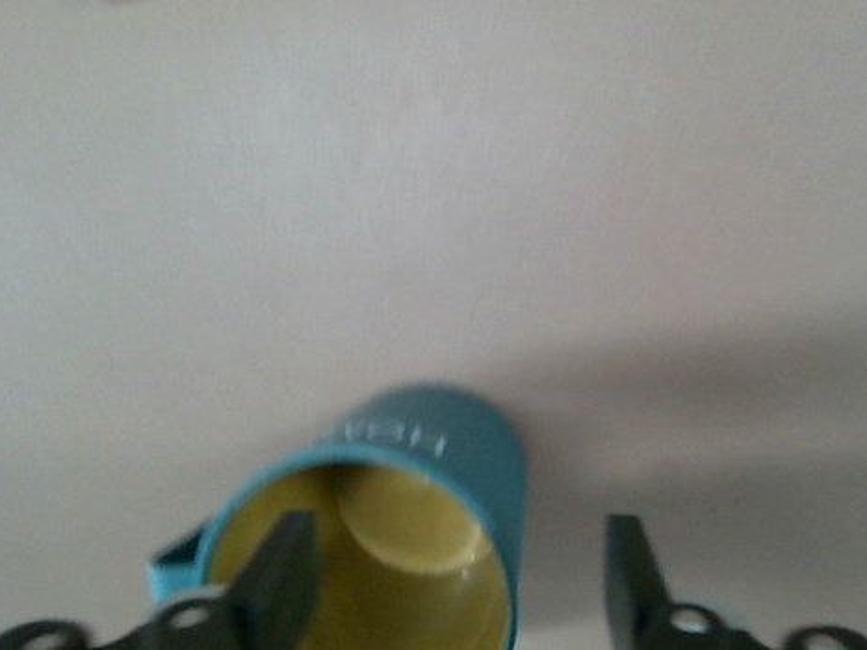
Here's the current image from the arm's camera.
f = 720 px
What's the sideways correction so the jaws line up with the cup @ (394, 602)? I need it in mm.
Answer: Left by 30 millimetres
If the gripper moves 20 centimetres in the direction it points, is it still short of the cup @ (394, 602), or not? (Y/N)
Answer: N
